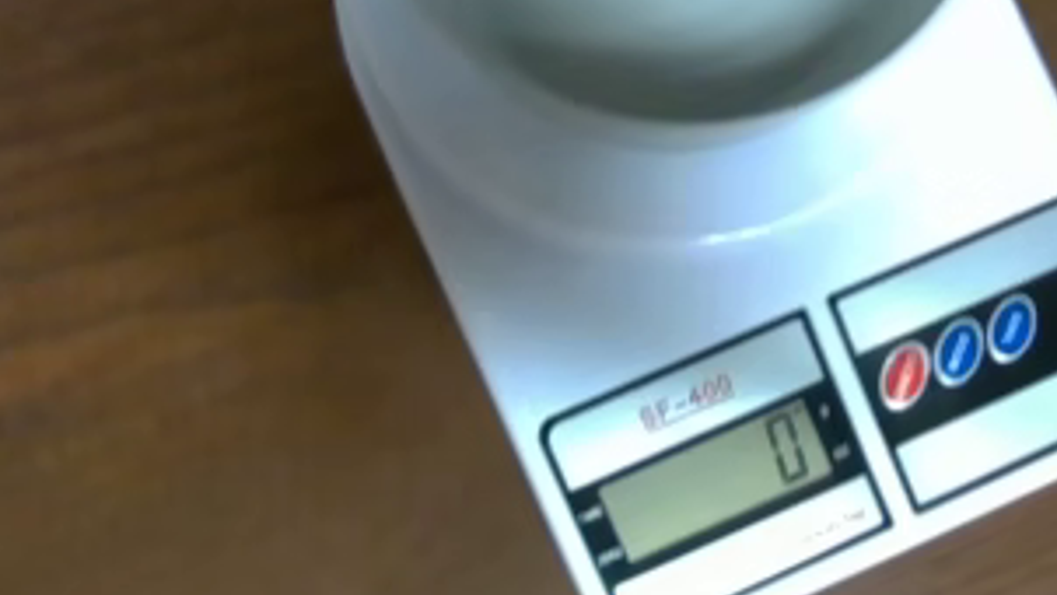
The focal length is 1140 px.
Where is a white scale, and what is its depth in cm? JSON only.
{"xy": [806, 323], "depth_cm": 26.4}
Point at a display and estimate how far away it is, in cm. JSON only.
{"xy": [761, 460], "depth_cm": 26.4}
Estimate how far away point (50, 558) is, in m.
0.266
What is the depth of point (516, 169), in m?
0.239
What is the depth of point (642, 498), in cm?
26.1
